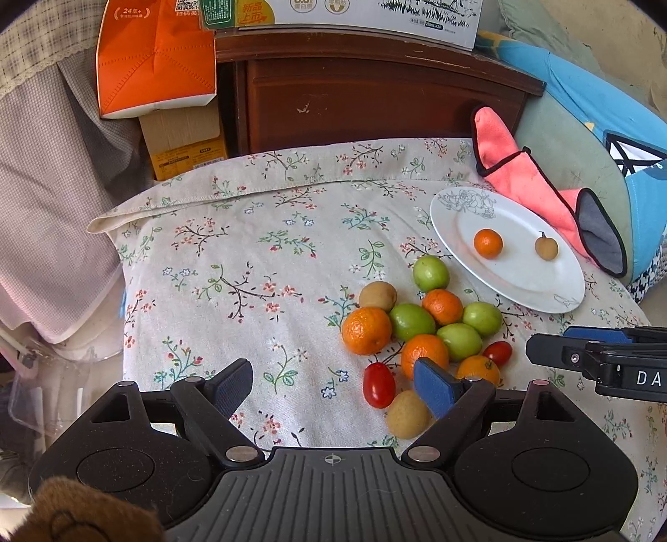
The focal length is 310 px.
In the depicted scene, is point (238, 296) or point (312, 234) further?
point (312, 234)

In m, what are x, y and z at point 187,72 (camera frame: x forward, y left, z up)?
(0.294, 0.188, 0.276)

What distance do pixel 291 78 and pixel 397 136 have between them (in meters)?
0.166

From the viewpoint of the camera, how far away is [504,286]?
0.829 ft

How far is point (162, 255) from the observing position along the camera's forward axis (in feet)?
0.841

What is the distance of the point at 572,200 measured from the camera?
0.350m

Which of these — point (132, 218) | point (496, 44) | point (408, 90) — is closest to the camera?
point (132, 218)

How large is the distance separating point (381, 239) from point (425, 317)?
0.339 feet

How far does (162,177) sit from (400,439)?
503 millimetres

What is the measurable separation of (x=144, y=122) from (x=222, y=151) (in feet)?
0.470

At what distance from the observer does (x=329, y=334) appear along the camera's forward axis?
0.730 ft

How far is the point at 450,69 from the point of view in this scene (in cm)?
29.9

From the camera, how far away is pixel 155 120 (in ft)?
1.147

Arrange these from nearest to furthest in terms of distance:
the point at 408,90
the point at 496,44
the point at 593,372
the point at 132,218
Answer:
the point at 593,372
the point at 132,218
the point at 408,90
the point at 496,44

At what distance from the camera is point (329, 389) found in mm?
197

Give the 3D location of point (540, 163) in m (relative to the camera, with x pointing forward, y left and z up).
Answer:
(0.413, -0.349, 0.213)

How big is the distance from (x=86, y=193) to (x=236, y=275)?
29.0 cm

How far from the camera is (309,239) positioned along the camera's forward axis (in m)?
0.280

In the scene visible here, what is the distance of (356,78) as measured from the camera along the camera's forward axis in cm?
29.9

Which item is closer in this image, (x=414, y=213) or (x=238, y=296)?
(x=238, y=296)

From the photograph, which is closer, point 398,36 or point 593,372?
point 593,372

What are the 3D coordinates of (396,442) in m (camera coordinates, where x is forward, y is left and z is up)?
(0.175, -0.039, -0.096)

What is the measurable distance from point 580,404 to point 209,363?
0.298m
